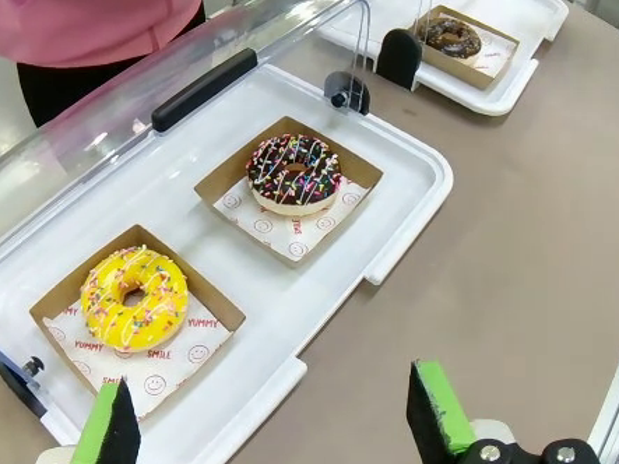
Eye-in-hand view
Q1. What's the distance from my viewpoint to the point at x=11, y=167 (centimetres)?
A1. Roughly 29.5 centimetres.

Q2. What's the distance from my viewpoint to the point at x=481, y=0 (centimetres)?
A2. Roughly 80.5 centimetres.

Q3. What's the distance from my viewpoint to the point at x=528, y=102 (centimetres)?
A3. Roughly 65.5 centimetres.

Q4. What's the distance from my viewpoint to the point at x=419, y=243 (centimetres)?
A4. Roughly 50.2 centimetres.

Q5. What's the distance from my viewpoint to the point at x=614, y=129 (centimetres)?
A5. Roughly 64.7 centimetres.

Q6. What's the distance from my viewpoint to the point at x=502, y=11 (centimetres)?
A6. Roughly 78.9 centimetres.

